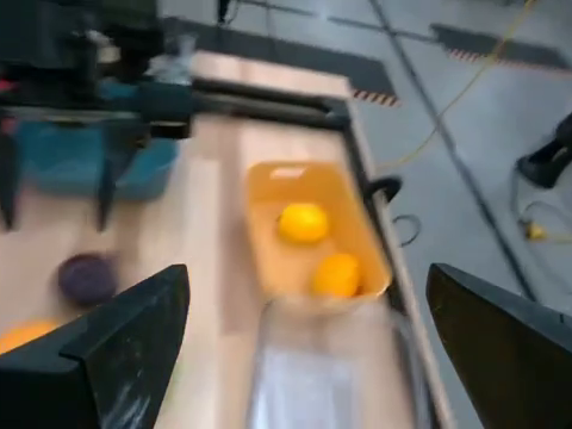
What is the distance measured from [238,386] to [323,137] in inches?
17.39

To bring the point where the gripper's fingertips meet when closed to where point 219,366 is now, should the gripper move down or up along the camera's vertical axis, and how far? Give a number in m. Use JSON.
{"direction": "down", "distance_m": 0.145}

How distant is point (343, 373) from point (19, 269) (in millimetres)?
383

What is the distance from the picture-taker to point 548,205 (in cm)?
226.2

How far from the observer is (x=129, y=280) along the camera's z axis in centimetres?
44.2

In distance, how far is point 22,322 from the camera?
15.10 inches

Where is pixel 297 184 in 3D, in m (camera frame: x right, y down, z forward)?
(0.015, -0.042, 0.548)

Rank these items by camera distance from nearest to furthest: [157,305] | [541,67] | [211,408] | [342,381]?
[157,305] < [211,408] < [342,381] < [541,67]

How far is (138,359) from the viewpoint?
0.246 feet

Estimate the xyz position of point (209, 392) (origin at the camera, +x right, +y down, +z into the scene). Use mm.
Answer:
(-80, 185, 398)

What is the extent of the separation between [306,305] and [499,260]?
1.786 m

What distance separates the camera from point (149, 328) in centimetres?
7.9

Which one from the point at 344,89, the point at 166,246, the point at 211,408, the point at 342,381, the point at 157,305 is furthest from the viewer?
the point at 344,89

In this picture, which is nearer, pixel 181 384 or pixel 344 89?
pixel 181 384

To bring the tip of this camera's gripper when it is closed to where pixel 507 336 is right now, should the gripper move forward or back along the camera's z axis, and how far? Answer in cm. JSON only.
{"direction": "back", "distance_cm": 3.2}

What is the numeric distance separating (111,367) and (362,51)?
9.673 ft

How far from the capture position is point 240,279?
1.592 ft

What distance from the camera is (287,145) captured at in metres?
0.654

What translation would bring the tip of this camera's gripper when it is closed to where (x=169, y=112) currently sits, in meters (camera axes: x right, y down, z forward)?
(-0.086, -0.089, 0.152)

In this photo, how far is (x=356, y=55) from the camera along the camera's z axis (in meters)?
2.663

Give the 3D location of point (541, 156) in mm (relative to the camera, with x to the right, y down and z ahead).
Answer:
(1554, -352, 2406)

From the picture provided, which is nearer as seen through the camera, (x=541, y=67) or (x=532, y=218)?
(x=532, y=218)

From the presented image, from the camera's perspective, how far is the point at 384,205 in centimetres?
61.2

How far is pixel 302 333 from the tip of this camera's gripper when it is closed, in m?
0.377

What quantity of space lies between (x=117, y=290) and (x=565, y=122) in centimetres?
300.6

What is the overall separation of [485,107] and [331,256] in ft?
8.974

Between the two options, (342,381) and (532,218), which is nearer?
(342,381)
